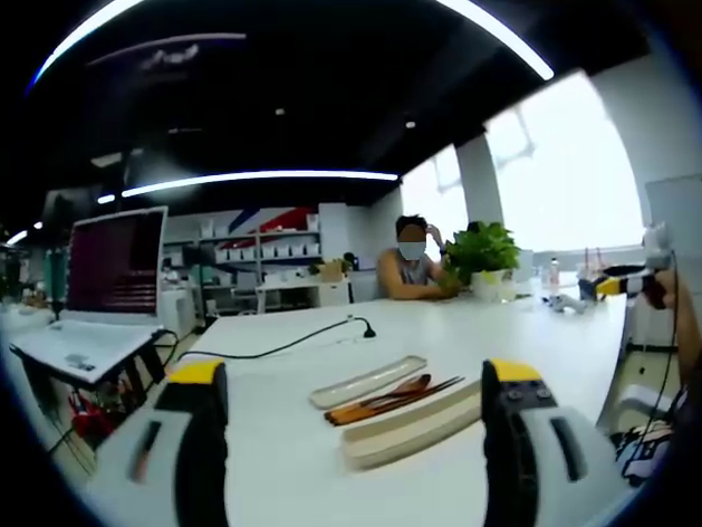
Question: Quick one: depth of the spot at pixel 443,399?
(1) 0.4 feet
(2) 1.6 feet
(3) 0.8 feet
(4) 0.2 feet
Answer: (3) 0.8 feet

Question: what is distance of the spot at pixel 482,202 to the camera
(1) 17.8 feet
(2) 8.6 feet
(3) 12.4 feet
(4) 5.9 feet
Answer: (2) 8.6 feet

Question: the depth at the spot at pixel 161,257?
(1) 2.5 feet
(2) 1.2 feet
Answer: (2) 1.2 feet

